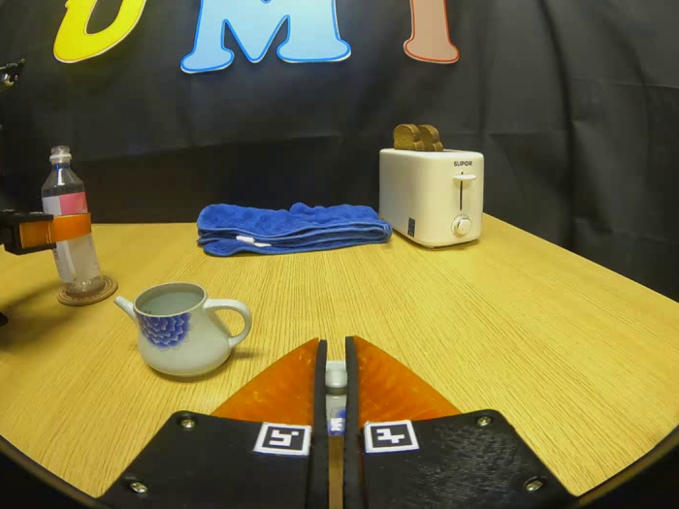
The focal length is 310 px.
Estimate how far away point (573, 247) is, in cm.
57.1
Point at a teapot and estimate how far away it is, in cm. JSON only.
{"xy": [185, 331], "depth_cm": 17.6}
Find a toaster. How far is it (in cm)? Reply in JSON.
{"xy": [433, 195], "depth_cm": 45.6}
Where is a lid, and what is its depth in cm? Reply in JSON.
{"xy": [337, 379], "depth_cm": 10.1}
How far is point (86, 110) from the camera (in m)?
0.544
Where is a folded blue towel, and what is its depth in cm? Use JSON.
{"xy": [292, 227], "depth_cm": 53.1}
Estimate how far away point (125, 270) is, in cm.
38.6
